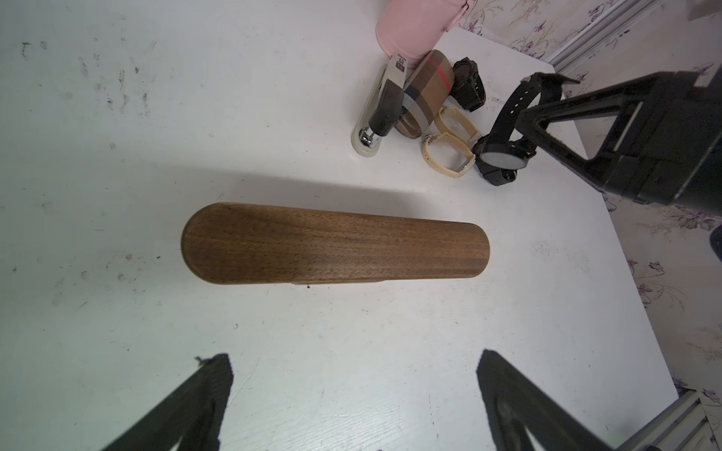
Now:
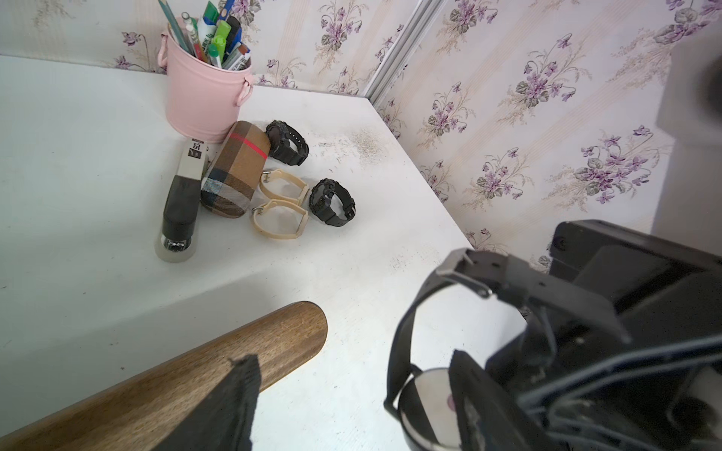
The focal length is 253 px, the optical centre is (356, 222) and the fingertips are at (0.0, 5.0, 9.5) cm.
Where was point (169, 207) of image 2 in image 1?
[382, 102]
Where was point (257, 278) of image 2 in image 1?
[414, 197]
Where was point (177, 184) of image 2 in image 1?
[389, 86]
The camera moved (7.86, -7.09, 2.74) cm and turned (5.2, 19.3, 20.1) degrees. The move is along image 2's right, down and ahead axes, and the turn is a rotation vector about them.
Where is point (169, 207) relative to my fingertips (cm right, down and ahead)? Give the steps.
Same point in image 1: (382, 102)
Lens distortion: small
Corrected for the turn = (382, 102) rotated by (-5.2, -19.3, -20.1) degrees = (258, 137)
Disparity in x = 258 − 169 = 89 px
Pixels from centre = 258 − 356 = -98 px
Depth = (focal length × move right − pixels from centre × move ahead) / disparity = (253 × 7.86 − (-98) × 2.74) / 89 = (1988.58 − (-268.52)) / 89 = 2257.1 / 89 = 25.4 cm
Right of the camera = (x − centre x) × depth / focal length = (169 − 356) × 25.4 / 253 = -18.8 cm
Down from the camera = (y − centre y) × depth / focal length = (207 − 222) × 25.4 / 253 = -1.5 cm
Offset = (right, down, depth) − fingertips = (-18.8, -1.5, 25.4) − (0.0, 5.0, 9.5) = (-18.8, -6.5, 15.9) cm
Between the fingers? no
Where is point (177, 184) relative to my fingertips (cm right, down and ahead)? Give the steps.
Same point in image 1: (389, 86)
Lens distortion: small
Corrected for the turn = (389, 86) rotated by (-5.2, -19.3, -20.1) degrees = (260, 121)
Disparity in x = 260 − 177 = 83 px
Pixels from centre = 260 − 356 = -96 px
Depth = (focal length × move right − pixels from centre × move ahead) / disparity = (253 × 7.86 − (-96) × 2.74) / 83 = (1988.58 − (-263.04)) / 83 = 2251.62 / 83 = 27.1 cm
Right of the camera ≈ -19.2 cm
Down from the camera ≈ -3.8 cm
Offset = (right, down, depth) − fingertips = (-19.2, -3.8, 27.1) − (0.0, 5.0, 9.5) = (-19.2, -8.8, 17.6) cm
Between the fingers? no
